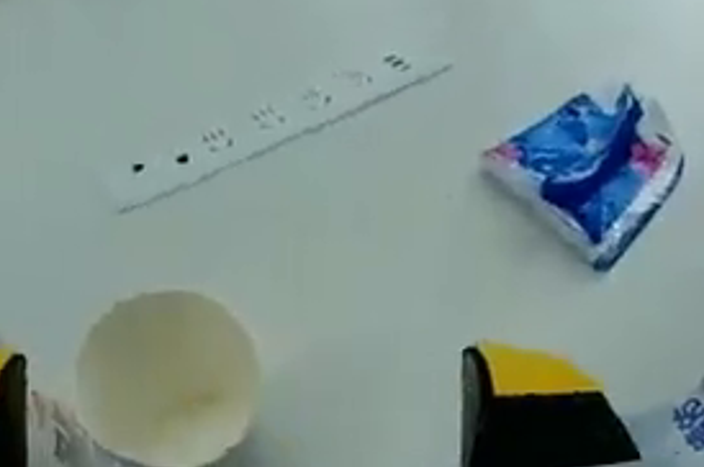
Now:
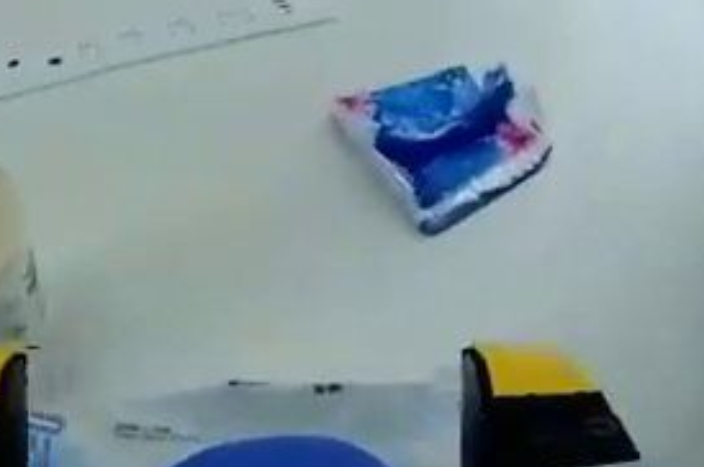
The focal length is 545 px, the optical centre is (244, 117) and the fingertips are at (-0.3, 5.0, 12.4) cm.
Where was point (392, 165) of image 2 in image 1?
[560, 210]
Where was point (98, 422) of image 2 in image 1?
out of view
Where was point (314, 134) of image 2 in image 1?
[467, 190]
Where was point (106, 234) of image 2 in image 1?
[300, 336]
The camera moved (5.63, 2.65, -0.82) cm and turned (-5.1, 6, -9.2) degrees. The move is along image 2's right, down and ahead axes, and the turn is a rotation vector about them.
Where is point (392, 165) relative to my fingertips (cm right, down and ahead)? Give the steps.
Same point in image 1: (560, 210)
Lens distortion: too large to triangulate
Depth ≈ 29.7 cm
Right of the camera ≈ 8.3 cm
Down from the camera ≈ 2.7 cm
From the fingertips = (right, down, depth) − fingertips = (8.3, 2.7, 29.7) − (-0.3, 5.0, 12.4) = (8.6, -2.3, 17.3) cm
Between the fingers? no
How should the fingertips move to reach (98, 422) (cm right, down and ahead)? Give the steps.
Same point in image 1: out of view, so can't triangulate
Depth ≈ 18.8 cm
Right of the camera ≈ -5.8 cm
Down from the camera ≈ 12.2 cm
From the fingertips = (right, down, depth) − fingertips = (-5.8, 12.2, 18.8) − (-0.3, 5.0, 12.4) = (-5.5, 7.2, 6.4) cm
Between the fingers? no
